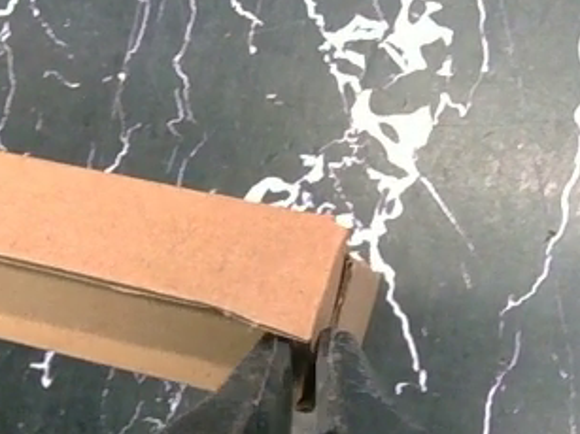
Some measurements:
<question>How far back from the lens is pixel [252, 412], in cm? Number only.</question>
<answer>10.4</answer>
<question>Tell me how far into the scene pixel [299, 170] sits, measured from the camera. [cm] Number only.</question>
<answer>28.7</answer>
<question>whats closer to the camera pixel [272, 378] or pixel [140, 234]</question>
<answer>pixel [272, 378]</answer>
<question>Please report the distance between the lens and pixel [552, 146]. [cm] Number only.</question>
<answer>27.4</answer>
